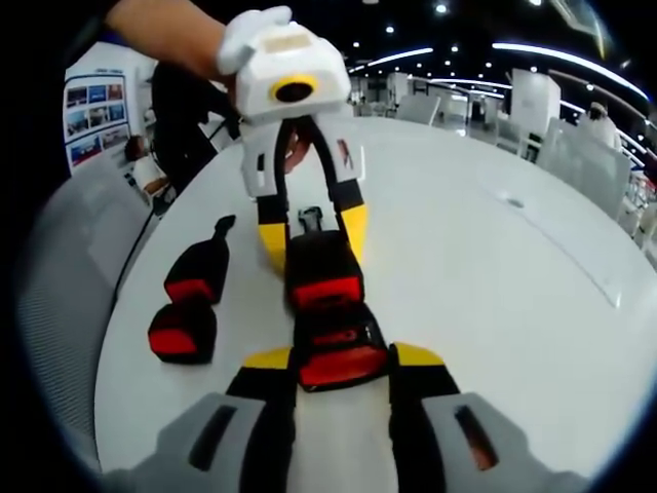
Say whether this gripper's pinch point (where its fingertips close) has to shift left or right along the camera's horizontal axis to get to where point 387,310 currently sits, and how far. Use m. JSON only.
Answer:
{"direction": "right", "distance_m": 0.033}

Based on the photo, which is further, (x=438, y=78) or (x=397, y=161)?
(x=438, y=78)

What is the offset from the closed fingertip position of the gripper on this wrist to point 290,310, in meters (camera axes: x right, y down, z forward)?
(-0.038, -0.017, 0.029)

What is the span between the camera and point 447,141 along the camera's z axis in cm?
65.7

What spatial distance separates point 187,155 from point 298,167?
876 millimetres

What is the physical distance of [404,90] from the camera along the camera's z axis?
4.617 m

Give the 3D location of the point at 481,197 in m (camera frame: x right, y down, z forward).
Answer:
(0.238, -0.087, 0.287)

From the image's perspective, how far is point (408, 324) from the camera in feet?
0.454

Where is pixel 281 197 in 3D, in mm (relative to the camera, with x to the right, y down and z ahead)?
(-41, -40, 157)

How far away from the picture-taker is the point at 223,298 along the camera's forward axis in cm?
16.6

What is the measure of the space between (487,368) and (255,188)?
0.690ft

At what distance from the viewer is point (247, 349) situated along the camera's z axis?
0.129 meters

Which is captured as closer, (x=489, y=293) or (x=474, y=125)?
(x=489, y=293)

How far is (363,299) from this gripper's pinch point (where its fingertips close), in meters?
0.038

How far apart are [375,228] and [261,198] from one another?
12.5 cm

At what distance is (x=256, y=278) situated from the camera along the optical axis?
183 mm

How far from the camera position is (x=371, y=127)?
882 millimetres

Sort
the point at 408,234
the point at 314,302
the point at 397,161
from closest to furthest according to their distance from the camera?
the point at 314,302
the point at 408,234
the point at 397,161

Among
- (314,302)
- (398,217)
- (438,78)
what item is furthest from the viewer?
(438,78)

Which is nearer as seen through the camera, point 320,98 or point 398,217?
point 320,98

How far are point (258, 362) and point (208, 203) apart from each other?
342mm

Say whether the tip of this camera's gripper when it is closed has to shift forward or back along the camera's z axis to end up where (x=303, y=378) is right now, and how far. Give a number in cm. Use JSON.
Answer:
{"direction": "back", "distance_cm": 3.1}

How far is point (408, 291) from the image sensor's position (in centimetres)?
16.1

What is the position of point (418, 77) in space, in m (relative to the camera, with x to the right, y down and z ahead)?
(2.295, -4.823, 4.242)

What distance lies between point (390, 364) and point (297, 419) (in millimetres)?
62

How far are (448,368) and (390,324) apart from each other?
0.168 feet

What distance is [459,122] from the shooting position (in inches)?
164.73
